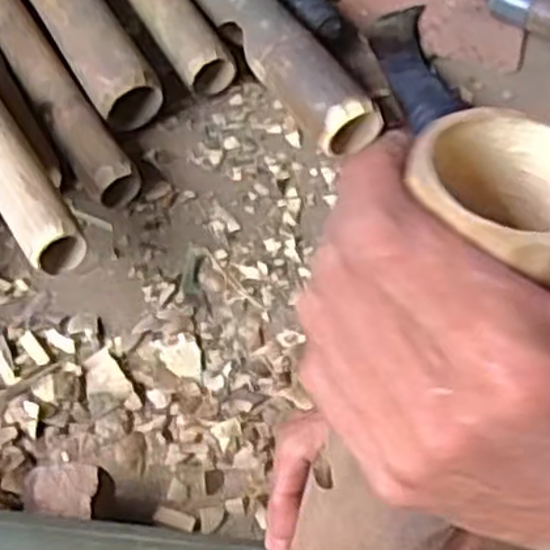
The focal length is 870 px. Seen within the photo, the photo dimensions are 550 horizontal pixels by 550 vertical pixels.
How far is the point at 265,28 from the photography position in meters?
0.671

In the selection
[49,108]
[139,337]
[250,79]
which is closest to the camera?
[139,337]

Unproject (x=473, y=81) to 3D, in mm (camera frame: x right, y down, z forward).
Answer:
(157, -155, 718)

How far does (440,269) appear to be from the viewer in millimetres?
191

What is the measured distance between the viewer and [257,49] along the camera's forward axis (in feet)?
2.208

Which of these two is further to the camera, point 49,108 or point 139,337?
point 49,108

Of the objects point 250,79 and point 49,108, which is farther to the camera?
point 250,79

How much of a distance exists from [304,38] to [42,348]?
307 millimetres

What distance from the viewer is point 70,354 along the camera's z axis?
55.3cm

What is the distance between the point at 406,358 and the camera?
205 millimetres

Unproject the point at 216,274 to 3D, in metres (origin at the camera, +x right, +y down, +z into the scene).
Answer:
(-0.040, -0.001, 0.600)

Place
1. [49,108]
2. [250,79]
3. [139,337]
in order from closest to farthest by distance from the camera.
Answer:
[139,337], [49,108], [250,79]

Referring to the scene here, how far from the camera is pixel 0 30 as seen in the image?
67.1cm

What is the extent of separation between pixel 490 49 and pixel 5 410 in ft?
1.576

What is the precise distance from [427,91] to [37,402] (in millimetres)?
370

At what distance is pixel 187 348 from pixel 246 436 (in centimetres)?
6.9

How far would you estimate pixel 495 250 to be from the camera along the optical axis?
19.3cm

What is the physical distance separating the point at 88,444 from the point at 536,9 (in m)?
0.487

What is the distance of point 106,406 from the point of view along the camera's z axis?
529mm

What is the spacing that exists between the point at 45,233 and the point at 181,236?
0.446 ft

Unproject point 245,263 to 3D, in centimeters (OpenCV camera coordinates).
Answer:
(-2.1, -0.8, 60.6)

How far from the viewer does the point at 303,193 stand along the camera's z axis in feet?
2.113
